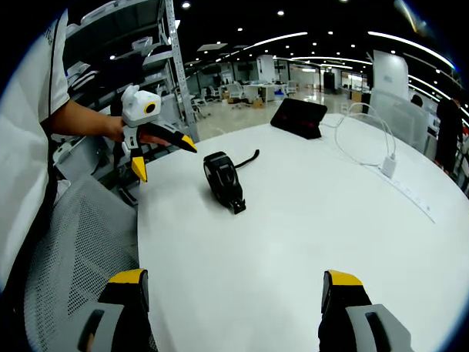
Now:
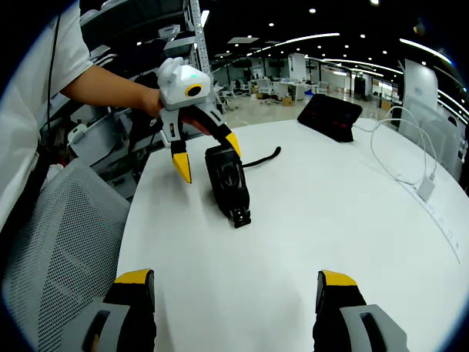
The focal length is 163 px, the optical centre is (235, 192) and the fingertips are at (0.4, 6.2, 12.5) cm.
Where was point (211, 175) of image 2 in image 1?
[212, 176]
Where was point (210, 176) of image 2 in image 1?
[208, 177]
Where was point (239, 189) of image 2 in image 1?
[234, 184]
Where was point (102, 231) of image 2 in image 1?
[116, 238]
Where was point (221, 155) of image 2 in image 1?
[218, 161]
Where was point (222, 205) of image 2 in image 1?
[222, 198]
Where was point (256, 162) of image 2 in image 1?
[240, 165]
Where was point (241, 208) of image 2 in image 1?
[237, 199]
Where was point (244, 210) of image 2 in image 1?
[240, 200]
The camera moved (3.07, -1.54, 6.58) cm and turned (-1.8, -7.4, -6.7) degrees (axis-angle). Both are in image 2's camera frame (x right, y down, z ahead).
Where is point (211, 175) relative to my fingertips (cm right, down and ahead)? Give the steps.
In image 1: (212, 176)
Lens distortion: small
With the camera's turn undone = (212, 176) rotated by (1.8, 7.4, 6.7) degrees = (235, 170)
Shift in x = 235 − 211 = 24 px
Pixels from centre = 235 − 235 = 0 px
Depth = (focal length × move right − pixels from centre × move ahead) / shift = (163 × 3.07 − 0 × 6.58) / 24 = (500.41 − 0) / 24 = 500.41 / 24 = 20.9 cm
Right of the camera = (x − centre x) × depth / focal length = (211 − 235) × 20.9 / 163 = -3.1 cm
Down from the camera = (y − centre y) × depth / focal length = (175 − 192) × 20.9 / 163 = -2.2 cm
Offset = (right, down, depth) − fingertips = (-3.1, -2.2, 20.9) − (0.4, 6.2, 12.5) = (-3.5, -8.4, 8.4) cm
Would closing now pinch that exact spot? no
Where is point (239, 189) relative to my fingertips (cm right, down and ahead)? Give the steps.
In image 1: (234, 184)
Lens distortion: small
With the camera's turn undone = (234, 184) rotated by (1.8, 7.4, 6.7) degrees = (256, 180)
Shift in x = 256 − 239 = 17 px
Pixels from centre = 256 − 235 = 21 px
Depth = (focal length × move right − pixels from centre × move ahead) / shift = (163 × 3.07 − 21 × 6.58) / 17 = (500.41 − 138.18) / 17 = 362.23 / 17 = 21.3 cm
Right of the camera = (x − centre x) × depth / focal length = (239 − 235) × 21.3 / 163 = 0.5 cm
Down from the camera = (y − centre y) × depth / focal length = (189 − 192) × 21.3 / 163 = -0.4 cm
Offset = (right, down, depth) − fingertips = (0.5, -0.4, 21.3) − (0.4, 6.2, 12.5) = (0.1, -6.6, 8.8) cm
Would closing now pinch that exact spot? no
